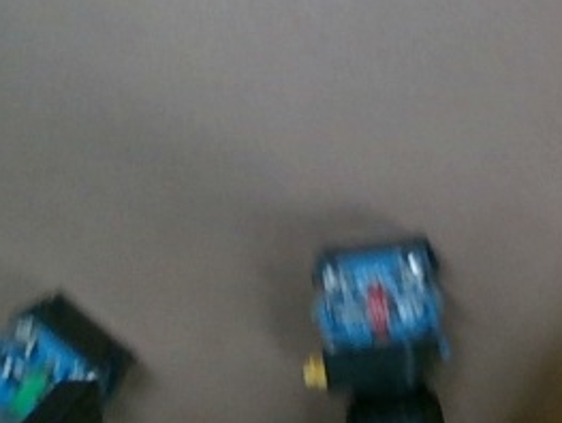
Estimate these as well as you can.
Q1. Find the distance between the spot at (383,73) and the camera.
A1. 25.2 centimeters.

Q2. What is the distance between the camera and the spot at (75,169)?
A2. 27.0 centimeters.

Q3. Compute the depth of the spot at (30,13) in camera coordinates.
A3. 26.5 centimeters.

Q4. I need the actual distance from the spot at (90,122) to the spot at (75,169), not the on-screen one.
A4. 1.5 centimeters.

